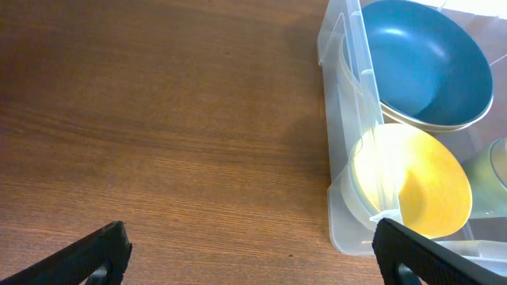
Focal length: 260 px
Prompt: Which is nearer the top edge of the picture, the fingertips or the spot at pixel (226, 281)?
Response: the fingertips

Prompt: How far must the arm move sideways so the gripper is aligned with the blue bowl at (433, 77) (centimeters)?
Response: 26.9 centimeters right

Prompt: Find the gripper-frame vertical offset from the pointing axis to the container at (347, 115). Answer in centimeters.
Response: 2.5 centimeters down

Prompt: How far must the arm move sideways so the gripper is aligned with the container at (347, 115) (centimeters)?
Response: 10.4 centimeters right

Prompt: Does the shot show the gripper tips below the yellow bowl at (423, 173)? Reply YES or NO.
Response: YES

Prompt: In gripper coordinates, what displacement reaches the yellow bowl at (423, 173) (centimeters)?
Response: 19.5 centimeters right, 8.9 centimeters down and 17.8 centimeters forward

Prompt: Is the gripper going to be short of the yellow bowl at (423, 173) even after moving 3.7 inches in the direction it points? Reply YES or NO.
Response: YES

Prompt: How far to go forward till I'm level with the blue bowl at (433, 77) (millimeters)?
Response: 316 millimeters

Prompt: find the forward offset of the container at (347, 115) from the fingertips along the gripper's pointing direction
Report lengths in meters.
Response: 0.199 meters

